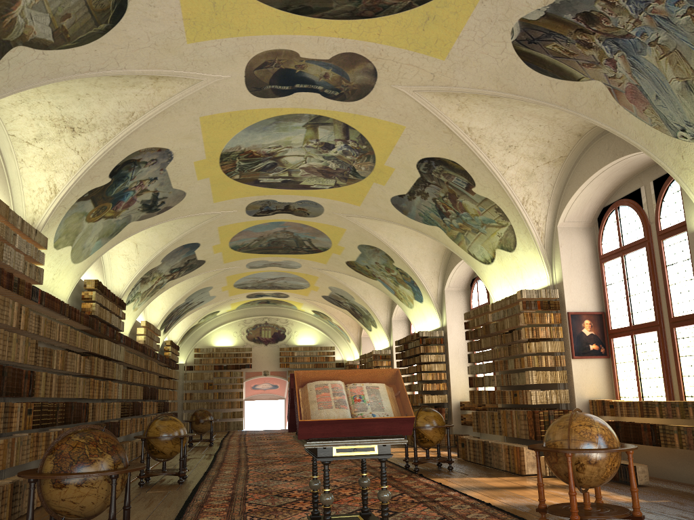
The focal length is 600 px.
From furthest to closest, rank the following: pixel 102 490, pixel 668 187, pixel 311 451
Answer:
1. pixel 668 187
2. pixel 311 451
3. pixel 102 490

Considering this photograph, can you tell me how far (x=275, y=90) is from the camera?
11523 mm

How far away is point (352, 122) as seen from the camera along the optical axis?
12874mm

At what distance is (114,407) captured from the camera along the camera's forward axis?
690 inches

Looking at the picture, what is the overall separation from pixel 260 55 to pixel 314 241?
12244mm

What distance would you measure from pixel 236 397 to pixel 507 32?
29.9m

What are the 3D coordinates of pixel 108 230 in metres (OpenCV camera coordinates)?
(-5.83, -1.01, 14.66)

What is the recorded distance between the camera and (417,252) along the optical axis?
20258 millimetres

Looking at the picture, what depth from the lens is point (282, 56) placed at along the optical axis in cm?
1040

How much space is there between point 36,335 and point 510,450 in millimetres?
9699

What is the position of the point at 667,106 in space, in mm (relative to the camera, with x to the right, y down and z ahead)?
(4581, -2363, 8578)

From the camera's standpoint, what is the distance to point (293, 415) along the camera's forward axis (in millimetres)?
7665

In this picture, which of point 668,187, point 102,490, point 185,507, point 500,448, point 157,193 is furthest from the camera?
point 157,193

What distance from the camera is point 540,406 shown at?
1386cm

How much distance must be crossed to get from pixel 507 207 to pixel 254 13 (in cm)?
711

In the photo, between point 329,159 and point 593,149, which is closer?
point 593,149

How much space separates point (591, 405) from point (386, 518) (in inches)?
295

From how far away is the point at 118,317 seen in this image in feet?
60.8

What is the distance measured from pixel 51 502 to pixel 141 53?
6.54 m

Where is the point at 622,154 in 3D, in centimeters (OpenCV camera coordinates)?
(506, -215, 1103)

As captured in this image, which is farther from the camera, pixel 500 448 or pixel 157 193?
pixel 157 193

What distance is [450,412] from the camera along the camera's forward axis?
20256 mm

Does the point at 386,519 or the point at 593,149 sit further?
the point at 593,149
